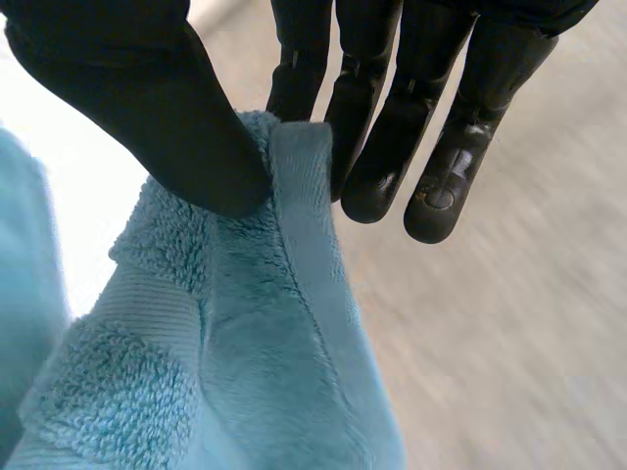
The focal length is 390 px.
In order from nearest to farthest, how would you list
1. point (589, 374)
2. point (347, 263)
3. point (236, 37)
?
1. point (589, 374)
2. point (347, 263)
3. point (236, 37)

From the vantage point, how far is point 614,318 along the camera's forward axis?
472 millimetres

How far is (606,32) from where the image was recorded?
538 millimetres

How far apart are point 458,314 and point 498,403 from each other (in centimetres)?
12.1

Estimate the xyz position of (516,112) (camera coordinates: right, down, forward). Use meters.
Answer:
(0.303, -0.175, 0.561)

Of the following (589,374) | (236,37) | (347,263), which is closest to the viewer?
(589,374)

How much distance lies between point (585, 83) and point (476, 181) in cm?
19.7

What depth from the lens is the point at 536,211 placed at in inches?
20.77

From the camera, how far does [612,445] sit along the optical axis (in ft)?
1.478

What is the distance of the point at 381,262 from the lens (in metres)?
0.589

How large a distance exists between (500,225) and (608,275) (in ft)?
0.460

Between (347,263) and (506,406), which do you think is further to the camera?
(347,263)

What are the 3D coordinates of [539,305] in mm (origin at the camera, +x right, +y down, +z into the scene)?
(302, 97, 505)

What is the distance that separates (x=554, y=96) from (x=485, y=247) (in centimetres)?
24.0

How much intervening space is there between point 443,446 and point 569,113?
49.2cm

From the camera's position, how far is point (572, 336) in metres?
0.485

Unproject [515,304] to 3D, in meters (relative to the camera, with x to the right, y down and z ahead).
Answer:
(0.276, 0.097, 0.515)

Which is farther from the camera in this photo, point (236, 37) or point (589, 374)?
point (236, 37)

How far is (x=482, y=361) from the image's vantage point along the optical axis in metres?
0.515

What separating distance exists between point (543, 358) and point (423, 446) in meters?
0.196

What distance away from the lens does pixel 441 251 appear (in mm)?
561

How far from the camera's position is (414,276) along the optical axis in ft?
1.863

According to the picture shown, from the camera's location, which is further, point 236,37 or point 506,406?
point 236,37
